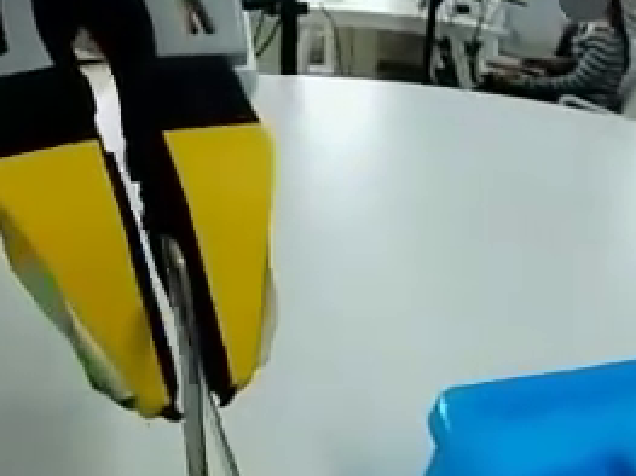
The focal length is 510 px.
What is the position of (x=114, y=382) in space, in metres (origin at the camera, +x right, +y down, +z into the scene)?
(-0.029, 0.021, 0.067)

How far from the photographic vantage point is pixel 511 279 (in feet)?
0.975

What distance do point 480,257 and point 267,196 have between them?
252mm

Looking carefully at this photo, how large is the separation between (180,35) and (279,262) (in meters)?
0.193

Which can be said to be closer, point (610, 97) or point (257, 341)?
point (257, 341)

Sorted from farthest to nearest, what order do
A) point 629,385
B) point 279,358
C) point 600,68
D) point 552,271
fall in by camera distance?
point 600,68 → point 552,271 → point 279,358 → point 629,385

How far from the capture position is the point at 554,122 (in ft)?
2.177

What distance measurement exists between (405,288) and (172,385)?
0.219 m

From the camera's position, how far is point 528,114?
67.5 centimetres

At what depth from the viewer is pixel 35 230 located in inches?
2.69

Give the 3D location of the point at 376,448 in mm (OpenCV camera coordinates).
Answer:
(24, 79, 183)

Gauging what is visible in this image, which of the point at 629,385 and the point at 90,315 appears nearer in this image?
the point at 90,315

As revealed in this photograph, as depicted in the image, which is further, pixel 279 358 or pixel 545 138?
pixel 545 138

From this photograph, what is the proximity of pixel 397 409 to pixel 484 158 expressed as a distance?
0.347 metres

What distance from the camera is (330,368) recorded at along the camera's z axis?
8.60 inches

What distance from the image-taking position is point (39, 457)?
6.13 inches

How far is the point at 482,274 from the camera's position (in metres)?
0.299

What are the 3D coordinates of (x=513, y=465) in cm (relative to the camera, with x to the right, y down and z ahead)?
(7.3, 7.8, 16.1)

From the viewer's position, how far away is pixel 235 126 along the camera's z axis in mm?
95

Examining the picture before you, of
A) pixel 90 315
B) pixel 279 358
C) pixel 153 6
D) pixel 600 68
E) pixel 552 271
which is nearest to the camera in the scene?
pixel 90 315

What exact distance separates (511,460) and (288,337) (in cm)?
11.6

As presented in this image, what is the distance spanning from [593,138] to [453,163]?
315mm

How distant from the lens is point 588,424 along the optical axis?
0.538ft
